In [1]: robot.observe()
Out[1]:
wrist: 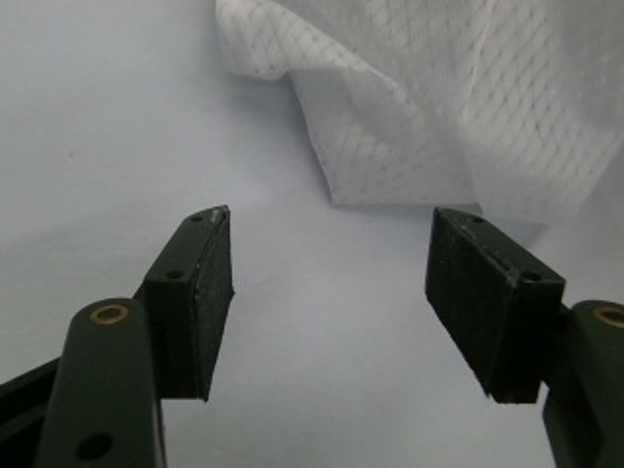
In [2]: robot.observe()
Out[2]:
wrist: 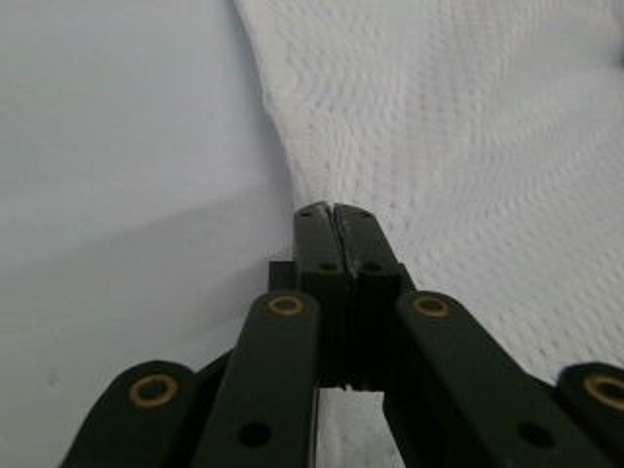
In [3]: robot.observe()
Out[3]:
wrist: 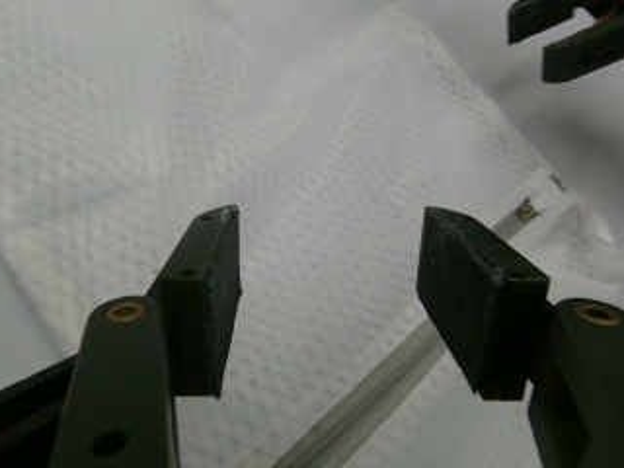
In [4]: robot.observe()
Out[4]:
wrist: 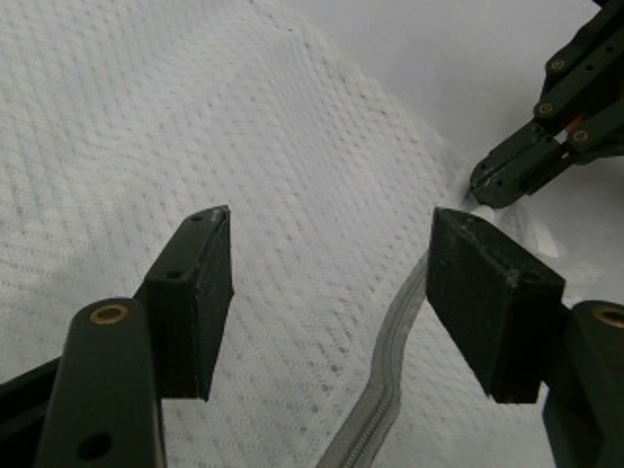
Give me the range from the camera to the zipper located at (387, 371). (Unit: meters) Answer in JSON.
{"value_m": 0.167}
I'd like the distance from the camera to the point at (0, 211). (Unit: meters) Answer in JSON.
{"value_m": 0.138}
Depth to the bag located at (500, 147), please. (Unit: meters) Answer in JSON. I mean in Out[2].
{"value_m": 0.192}
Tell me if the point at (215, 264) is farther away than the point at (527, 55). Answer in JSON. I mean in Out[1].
{"value": false}
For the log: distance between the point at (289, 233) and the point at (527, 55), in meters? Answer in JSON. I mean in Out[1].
{"value_m": 0.111}
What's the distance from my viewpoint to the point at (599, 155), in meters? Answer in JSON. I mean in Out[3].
{"value_m": 0.328}
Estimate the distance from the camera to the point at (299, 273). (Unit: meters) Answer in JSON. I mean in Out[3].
{"value_m": 0.182}
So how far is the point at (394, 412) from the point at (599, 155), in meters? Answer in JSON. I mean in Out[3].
{"value_m": 0.272}
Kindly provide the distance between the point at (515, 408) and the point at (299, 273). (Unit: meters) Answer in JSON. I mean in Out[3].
{"value_m": 0.121}
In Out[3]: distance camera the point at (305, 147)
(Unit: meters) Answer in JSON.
{"value_m": 0.211}
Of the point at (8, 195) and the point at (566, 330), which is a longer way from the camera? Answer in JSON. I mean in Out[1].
{"value": "point at (8, 195)"}
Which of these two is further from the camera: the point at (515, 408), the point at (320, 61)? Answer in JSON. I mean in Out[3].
{"value": "point at (320, 61)"}
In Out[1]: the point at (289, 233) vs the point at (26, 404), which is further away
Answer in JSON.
{"value": "point at (289, 233)"}
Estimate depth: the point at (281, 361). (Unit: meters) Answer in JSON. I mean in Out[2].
{"value_m": 0.061}
